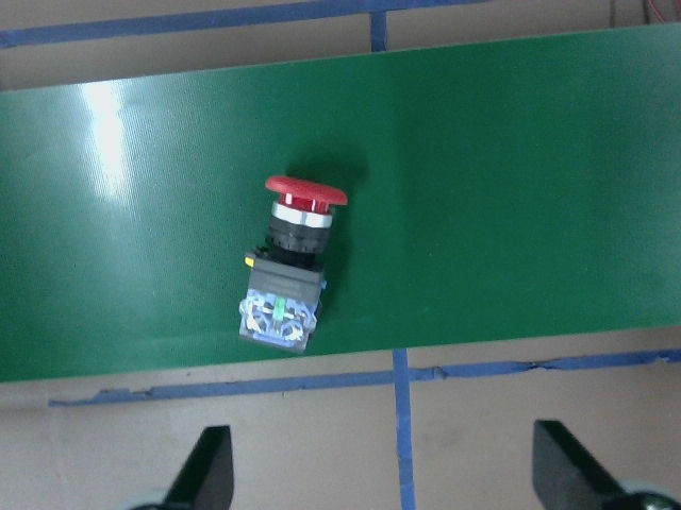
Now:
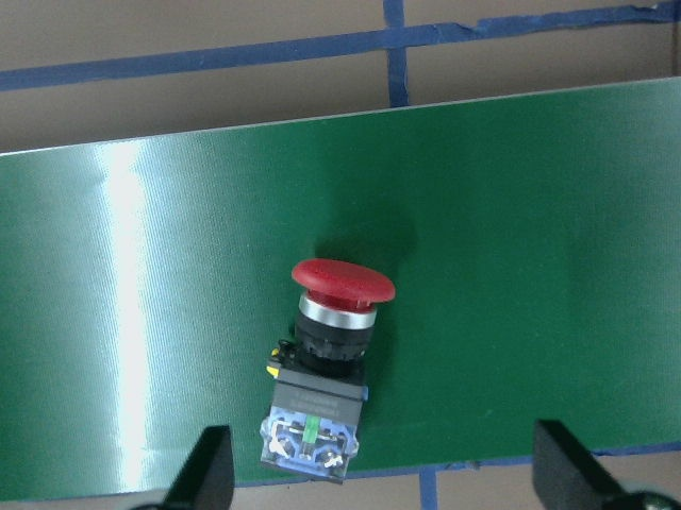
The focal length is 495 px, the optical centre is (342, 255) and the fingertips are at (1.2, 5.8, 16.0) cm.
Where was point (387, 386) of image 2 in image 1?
[344, 286]
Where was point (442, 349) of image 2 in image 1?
[390, 256]
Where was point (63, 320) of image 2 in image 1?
[64, 231]
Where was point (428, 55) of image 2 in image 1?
[405, 18]
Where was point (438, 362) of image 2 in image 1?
[388, 267]
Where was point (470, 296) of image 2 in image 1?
[412, 213]
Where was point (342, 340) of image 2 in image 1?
[303, 235]
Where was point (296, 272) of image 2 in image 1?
[268, 182]
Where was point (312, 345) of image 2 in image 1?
[280, 240]
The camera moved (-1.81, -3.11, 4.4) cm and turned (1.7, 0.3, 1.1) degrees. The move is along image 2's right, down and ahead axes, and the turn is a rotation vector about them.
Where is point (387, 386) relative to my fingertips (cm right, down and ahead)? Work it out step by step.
Same point in image 1: (344, 286)
Lens distortion: small
Corrected for the turn = (344, 286) rotated by (-1.7, -0.3, -1.1) degrees = (342, 301)
Disparity in y = 301 - 386 = -85 px
Pixels from centre = 301 - 255 = 46 px
Depth = (focal length × move down - pixels from centre × move ahead) / disparity = (495 × (-3.11) - 46 × 4.4) / (-85) = (-1539.45 - 202.4) / (-85) = -1741.85 / (-85) = 20.5 cm
Right of the camera = (x - centre x) × depth / focal length = (387 - 342) × 20.5 / 495 = 1.9 cm
Down from the camera = (y - centre y) × depth / focal length = (386 - 255) × 20.5 / 495 = 5.4 cm
Offset = (right, down, depth) - fingertips = (1.9, 5.4, 20.5) - (1.2, 5.8, 16.0) = (0.7, -0.4, 4.5) cm
Would the fingertips close on that exact spot? no
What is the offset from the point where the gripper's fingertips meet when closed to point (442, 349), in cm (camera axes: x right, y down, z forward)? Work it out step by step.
Same point in image 1: (390, 256)
Lens distortion: small
Corrected for the turn = (390, 256) rotated by (-1.7, -0.3, -1.1) degrees = (388, 270)
Disparity in y = 270 - 349 = -79 px
Pixels from centre = 270 - 255 = 15 px
Depth = (focal length × move down - pixels from centre × move ahead) / disparity = (495 × (-3.11) - 15 × 4.4) / (-79) = (-1539.45 - 66) / (-79) = -1605.45 / (-79) = 20.3 cm
Right of the camera = (x - centre x) × depth / focal length = (442 - 342) × 20.3 / 495 = 4.1 cm
Down from the camera = (y - centre y) × depth / focal length = (349 - 255) × 20.3 / 495 = 3.9 cm
Offset = (right, down, depth) - fingertips = (4.1, 3.9, 20.3) - (1.2, 5.8, 16.0) = (2.9, -1.9, 4.3) cm
Would the fingertips close on that exact spot? no
